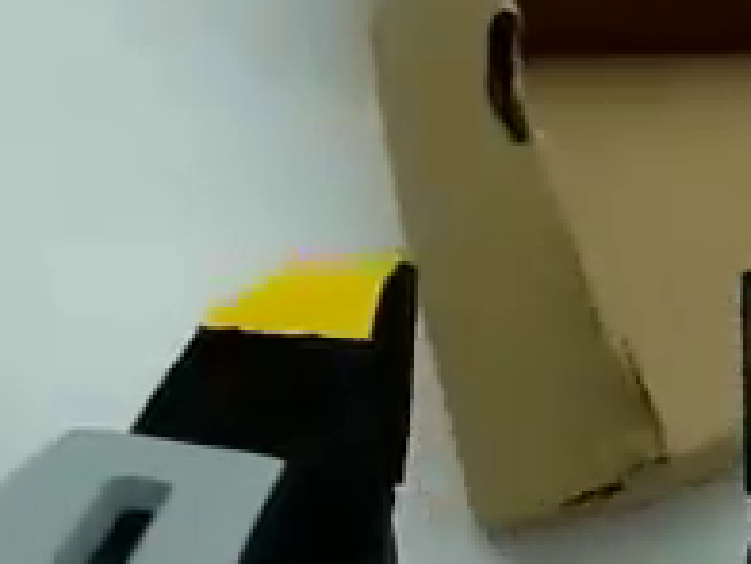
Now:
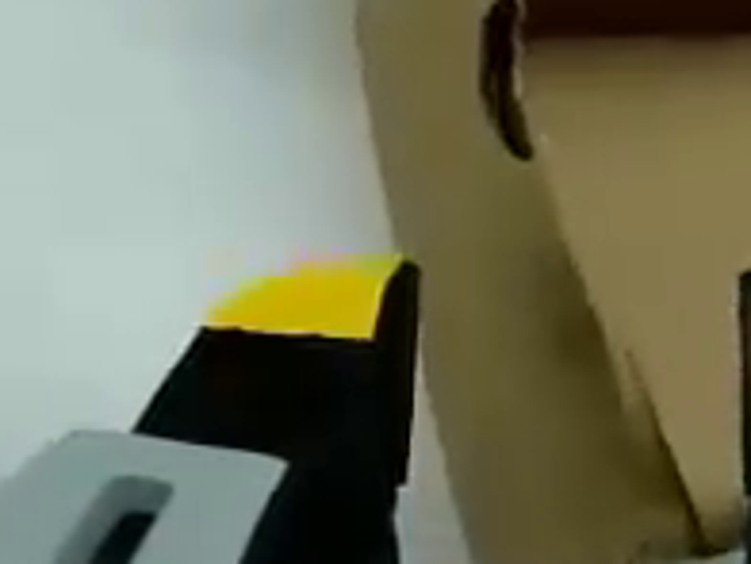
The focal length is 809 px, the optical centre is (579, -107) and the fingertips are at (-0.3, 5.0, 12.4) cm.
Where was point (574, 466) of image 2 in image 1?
[570, 424]
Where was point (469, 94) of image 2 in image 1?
[478, 99]
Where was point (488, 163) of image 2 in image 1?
[496, 159]
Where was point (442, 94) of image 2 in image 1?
[451, 102]
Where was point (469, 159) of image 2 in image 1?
[478, 159]
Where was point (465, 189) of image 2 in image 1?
[474, 186]
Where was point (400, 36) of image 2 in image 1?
[412, 48]
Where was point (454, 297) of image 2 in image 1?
[460, 274]
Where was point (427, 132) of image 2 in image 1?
[436, 137]
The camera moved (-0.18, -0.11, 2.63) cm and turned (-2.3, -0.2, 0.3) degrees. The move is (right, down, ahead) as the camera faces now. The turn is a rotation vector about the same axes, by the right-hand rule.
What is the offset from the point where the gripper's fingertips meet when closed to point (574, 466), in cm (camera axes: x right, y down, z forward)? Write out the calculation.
In image 1: (570, 424)
Lens distortion: too large to triangulate
Depth by eye ≈ 9.3 cm
Right of the camera ≈ -0.1 cm
Down from the camera ≈ 8.1 cm
Offset = (right, down, depth) − fingertips = (-0.1, 8.1, 9.3) − (-0.3, 5.0, 12.4) = (0.2, 3.1, -3.1) cm
Between the fingers? no
